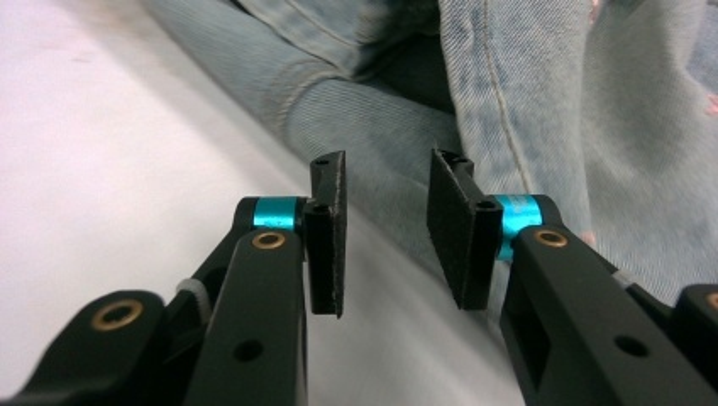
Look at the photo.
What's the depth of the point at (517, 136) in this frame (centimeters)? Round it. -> Approximately 11 cm.
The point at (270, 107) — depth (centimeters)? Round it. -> 13 cm from the camera.
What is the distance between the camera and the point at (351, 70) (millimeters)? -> The camera is 155 mm from the point at (351, 70).
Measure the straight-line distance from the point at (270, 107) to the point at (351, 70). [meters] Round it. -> Somewhere around 0.04 m.
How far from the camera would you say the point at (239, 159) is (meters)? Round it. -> It's roughly 0.13 m from the lens.
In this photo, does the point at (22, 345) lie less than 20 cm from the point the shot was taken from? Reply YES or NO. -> YES
